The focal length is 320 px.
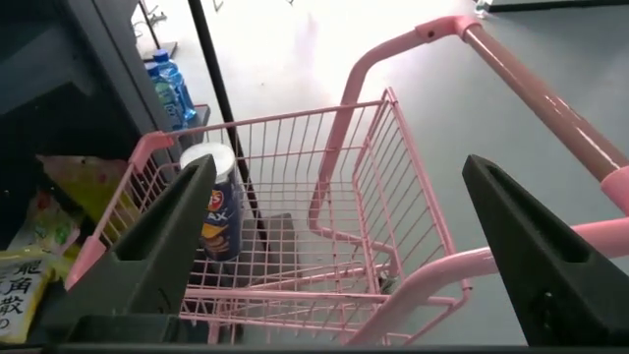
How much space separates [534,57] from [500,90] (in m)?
0.533

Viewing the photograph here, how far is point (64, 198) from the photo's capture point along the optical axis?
0.589 m

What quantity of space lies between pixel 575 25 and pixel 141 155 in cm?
298.4

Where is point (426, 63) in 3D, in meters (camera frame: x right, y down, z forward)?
(0.708, -0.703, 2.016)

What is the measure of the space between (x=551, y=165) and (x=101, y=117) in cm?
168.8

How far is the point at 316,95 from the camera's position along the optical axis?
74.59 inches

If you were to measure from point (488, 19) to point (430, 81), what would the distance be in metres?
1.043

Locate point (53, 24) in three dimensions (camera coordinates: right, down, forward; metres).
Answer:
(-0.329, -0.193, 0.408)

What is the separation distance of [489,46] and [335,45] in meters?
2.045

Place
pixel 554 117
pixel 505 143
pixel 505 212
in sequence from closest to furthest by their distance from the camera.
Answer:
pixel 505 212
pixel 554 117
pixel 505 143

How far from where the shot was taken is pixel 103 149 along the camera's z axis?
1.819ft

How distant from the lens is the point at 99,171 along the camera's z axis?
1.814 feet

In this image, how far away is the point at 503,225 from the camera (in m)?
0.097

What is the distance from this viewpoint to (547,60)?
203.2cm

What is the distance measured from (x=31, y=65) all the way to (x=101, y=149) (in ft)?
0.663

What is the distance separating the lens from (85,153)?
1.825 feet

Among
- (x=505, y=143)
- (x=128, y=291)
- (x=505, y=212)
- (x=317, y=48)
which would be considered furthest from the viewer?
(x=317, y=48)

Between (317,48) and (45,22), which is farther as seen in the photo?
(317,48)

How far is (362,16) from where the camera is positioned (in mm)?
2549

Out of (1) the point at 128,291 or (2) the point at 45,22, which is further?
(2) the point at 45,22

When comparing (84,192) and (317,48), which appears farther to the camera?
(317,48)

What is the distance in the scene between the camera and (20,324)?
0.506 m

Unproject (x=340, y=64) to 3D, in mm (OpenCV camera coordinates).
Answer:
(180, -724, 2100)
